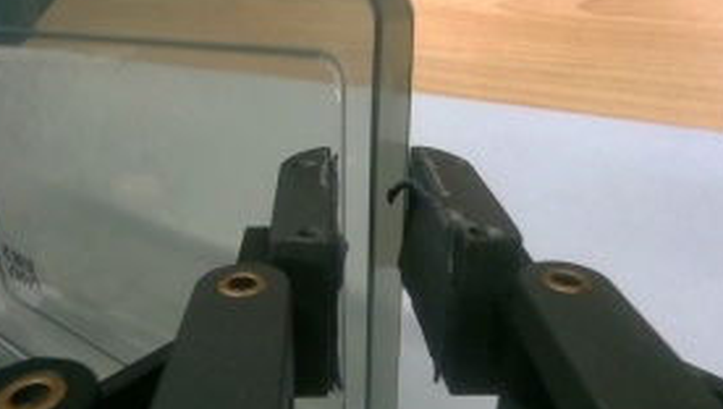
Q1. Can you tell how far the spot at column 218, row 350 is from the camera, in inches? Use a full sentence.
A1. In camera coordinates, the spot at column 218, row 350 has a depth of 2.4 in.

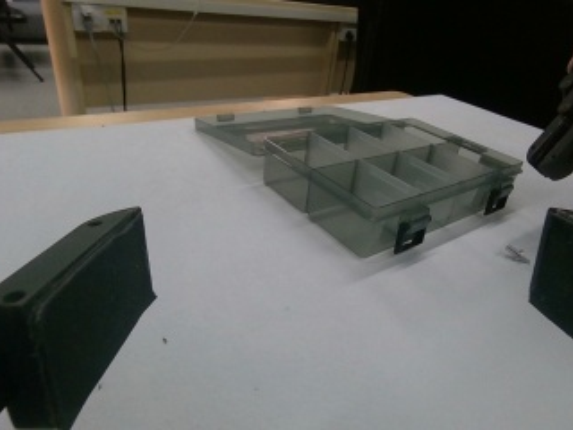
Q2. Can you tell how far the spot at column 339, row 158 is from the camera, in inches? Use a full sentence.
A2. In camera coordinates, the spot at column 339, row 158 has a depth of 12.8 in.

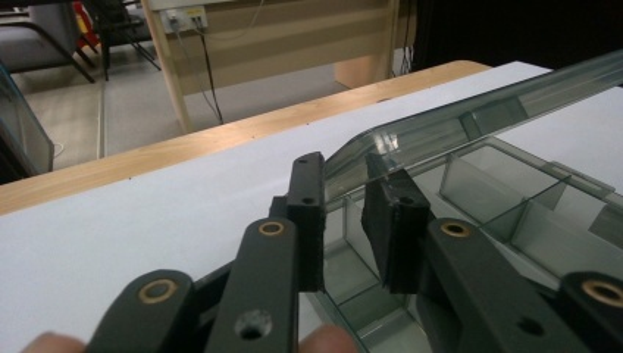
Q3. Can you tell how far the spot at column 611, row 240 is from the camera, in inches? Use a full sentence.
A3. In camera coordinates, the spot at column 611, row 240 has a depth of 7.9 in.

